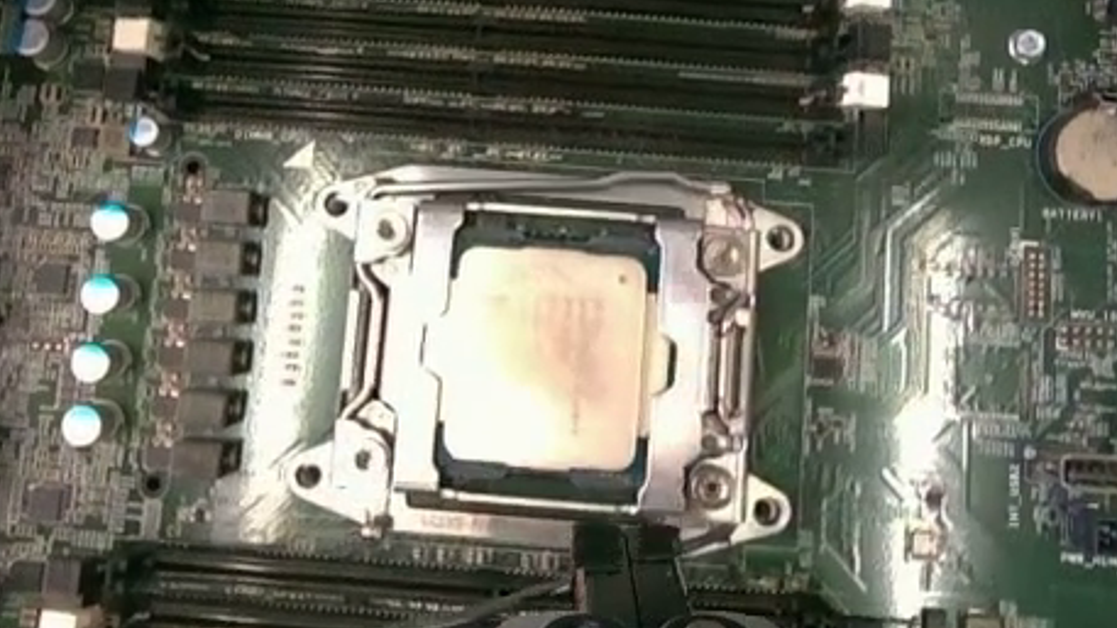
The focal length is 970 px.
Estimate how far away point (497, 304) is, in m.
0.195
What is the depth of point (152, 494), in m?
0.198
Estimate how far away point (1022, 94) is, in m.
0.210
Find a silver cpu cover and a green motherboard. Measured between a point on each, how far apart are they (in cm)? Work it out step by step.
Silver cpu cover: at (546, 379), depth ≈ 19.3 cm
Green motherboard: at (991, 428), depth ≈ 20.0 cm
Offset across the image ≈ 9.3 cm
Depth offset = 20.0 − 19.3 = 0.7 cm
Distance = √(offset across the image² + depth offset²) = √(9.3² + 0.7²) = 9.3 cm
